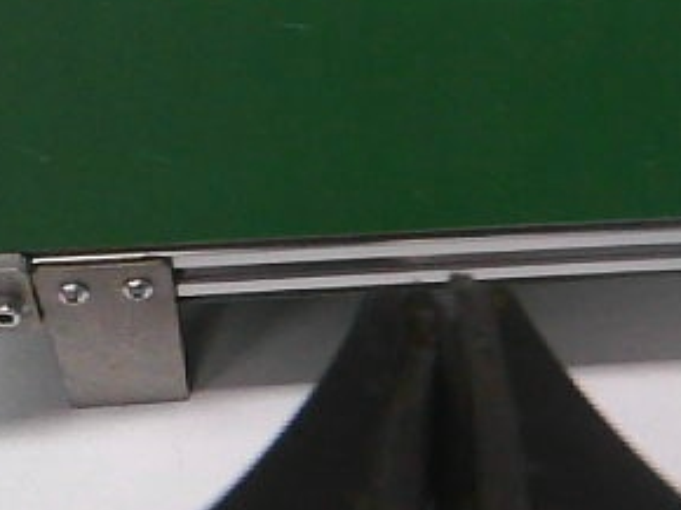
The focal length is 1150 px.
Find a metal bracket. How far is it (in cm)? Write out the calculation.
Location: (109, 306)
Edges: (53, 339), (176, 321)
Span in pixels = sqrt((176 - 53)^2 + (339 - 321)^2) = 124 px
Actual span ≈ 3.2 cm
Depth = focal length * actual span / span in pixels = 1150 * 3.2 / 124 = 29.7 cm
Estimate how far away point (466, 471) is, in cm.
9.3
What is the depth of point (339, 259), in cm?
29.8
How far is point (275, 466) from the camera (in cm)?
8.4
